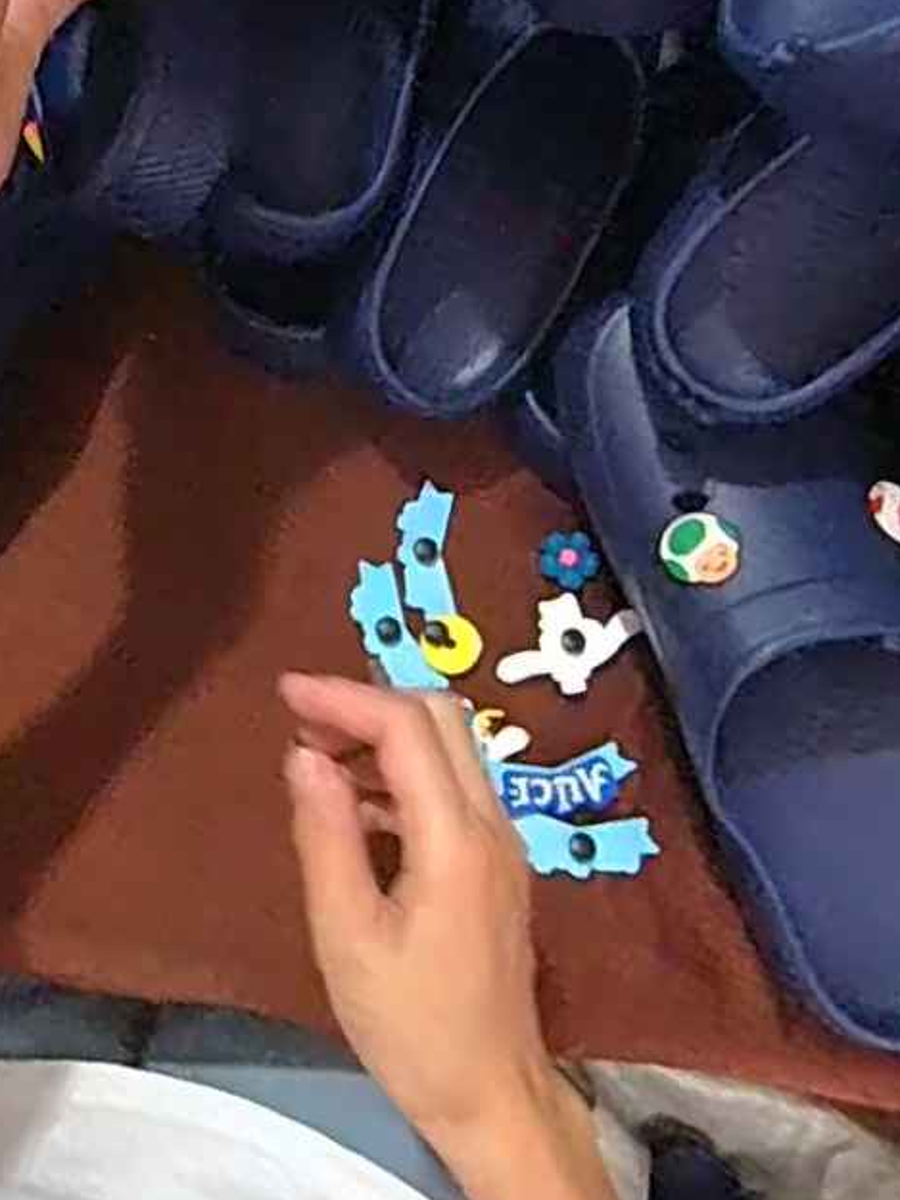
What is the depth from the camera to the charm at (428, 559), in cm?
51.0
